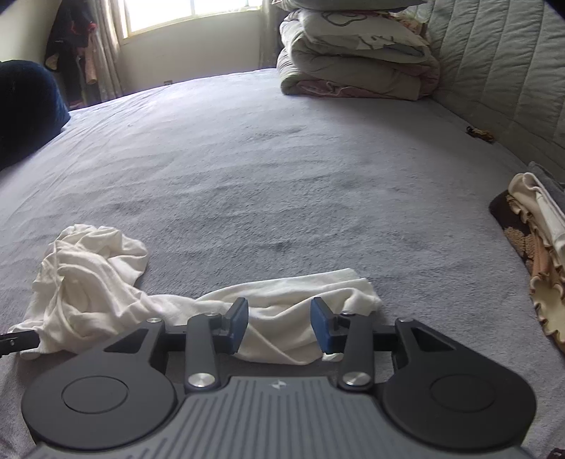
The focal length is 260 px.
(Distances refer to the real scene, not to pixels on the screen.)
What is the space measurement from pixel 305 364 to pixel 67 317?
0.689 ft

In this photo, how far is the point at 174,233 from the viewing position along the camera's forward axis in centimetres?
30.5

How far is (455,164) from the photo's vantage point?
397mm

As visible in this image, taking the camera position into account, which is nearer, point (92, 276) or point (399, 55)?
point (92, 276)

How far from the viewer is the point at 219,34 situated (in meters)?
1.77

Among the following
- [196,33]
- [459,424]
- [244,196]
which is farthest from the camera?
[196,33]

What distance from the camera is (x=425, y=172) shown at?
0.38 m

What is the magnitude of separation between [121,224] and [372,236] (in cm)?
33.5

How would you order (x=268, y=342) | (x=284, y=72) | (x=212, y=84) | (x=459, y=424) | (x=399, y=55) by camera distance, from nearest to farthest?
(x=459, y=424) → (x=268, y=342) → (x=399, y=55) → (x=284, y=72) → (x=212, y=84)

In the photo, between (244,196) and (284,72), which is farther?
(284,72)

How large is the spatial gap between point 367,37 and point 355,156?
463 millimetres

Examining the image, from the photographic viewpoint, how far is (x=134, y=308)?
18.7cm

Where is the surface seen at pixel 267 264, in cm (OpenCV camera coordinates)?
(-1.1, 2.4, 26.2)

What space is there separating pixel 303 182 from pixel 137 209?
0.25 meters

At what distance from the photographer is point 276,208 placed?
1.075ft

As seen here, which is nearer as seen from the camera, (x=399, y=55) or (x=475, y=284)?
(x=475, y=284)

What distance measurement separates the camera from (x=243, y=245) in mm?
282

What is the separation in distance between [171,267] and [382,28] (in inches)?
32.06

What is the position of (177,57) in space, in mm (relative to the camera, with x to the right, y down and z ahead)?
(-939, -1681, 1860)

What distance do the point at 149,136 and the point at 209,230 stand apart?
0.45 metres

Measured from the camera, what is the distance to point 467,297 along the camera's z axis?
0.21 meters

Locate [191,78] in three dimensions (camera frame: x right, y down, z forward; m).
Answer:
(-0.821, -1.509, 2.028)

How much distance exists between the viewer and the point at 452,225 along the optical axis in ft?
0.93
